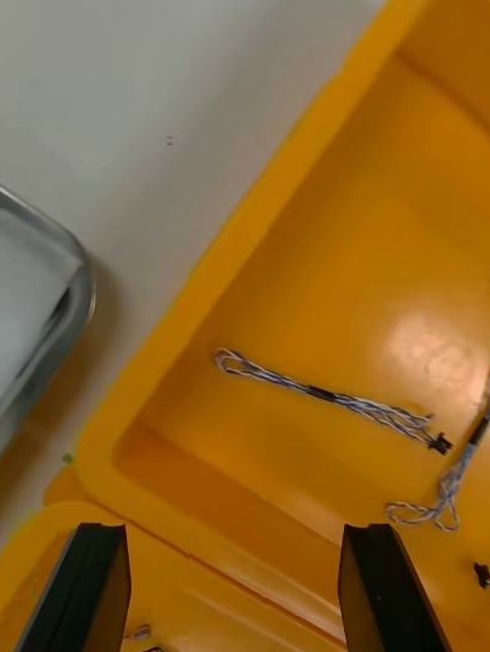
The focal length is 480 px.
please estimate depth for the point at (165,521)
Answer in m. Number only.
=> 0.221
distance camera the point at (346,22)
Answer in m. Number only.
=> 0.269
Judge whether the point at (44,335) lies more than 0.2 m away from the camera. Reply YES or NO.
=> YES
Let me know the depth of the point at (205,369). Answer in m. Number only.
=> 0.279
